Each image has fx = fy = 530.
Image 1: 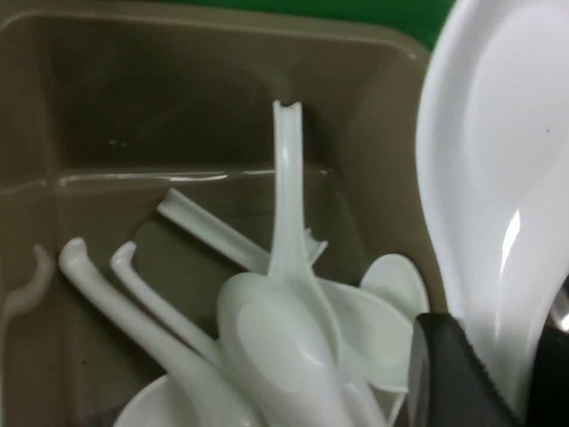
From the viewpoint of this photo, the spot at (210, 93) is 28.0 cm away.
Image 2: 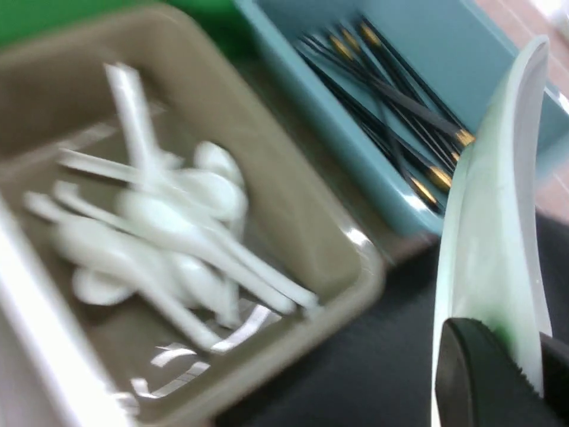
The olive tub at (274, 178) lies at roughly 46.7 cm from the camera.
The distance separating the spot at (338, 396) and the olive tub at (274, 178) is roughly 19.1 cm.
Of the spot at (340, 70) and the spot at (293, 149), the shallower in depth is the spot at (293, 149).
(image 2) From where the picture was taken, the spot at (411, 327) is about 47.9 cm away.
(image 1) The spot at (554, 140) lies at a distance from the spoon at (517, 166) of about 0.9 cm.
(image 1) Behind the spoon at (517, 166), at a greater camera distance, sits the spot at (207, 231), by 17.0 cm.
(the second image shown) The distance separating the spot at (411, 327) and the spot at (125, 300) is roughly 25.0 cm.
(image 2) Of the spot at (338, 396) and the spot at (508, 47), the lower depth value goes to the spot at (338, 396).
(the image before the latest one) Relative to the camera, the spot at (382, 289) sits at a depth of 28.3 cm.
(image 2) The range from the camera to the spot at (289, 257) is 48.7 cm.
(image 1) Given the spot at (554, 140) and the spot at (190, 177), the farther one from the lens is the spot at (190, 177).
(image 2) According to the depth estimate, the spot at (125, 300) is 44.0 cm from the camera.
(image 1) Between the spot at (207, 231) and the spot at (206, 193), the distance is 3.3 cm.
